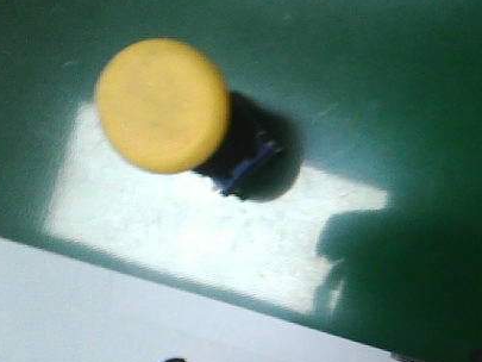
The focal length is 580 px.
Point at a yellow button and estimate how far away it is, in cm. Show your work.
Position in the image: (161, 95)
Opposite edges: (102, 126), (225, 85)
Size in the image = sqrt((225 - 102)^2 + (126 - 85)^2) = 130 px
Actual size ≈ 2.5 cm
Depth = focal length * actual size / size in the image = 580 * 2.5 / 130 = 11.2 cm
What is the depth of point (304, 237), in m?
0.235
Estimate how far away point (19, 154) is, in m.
0.243
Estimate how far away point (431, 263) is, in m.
0.231
